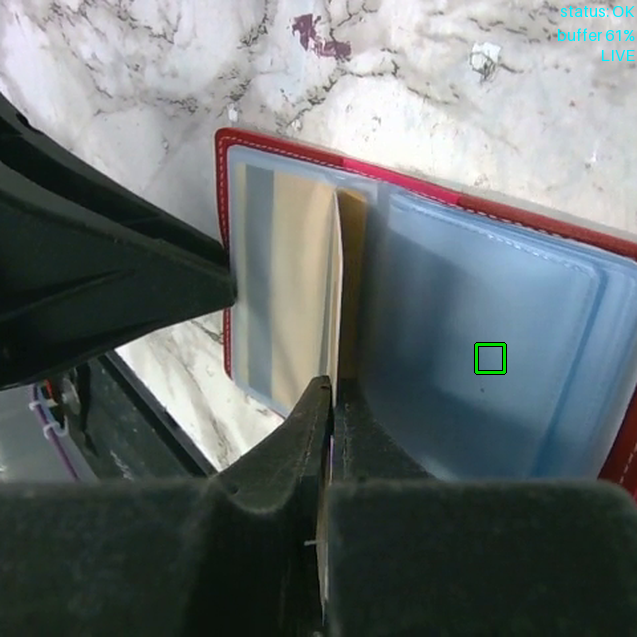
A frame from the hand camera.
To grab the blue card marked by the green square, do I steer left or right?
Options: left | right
right
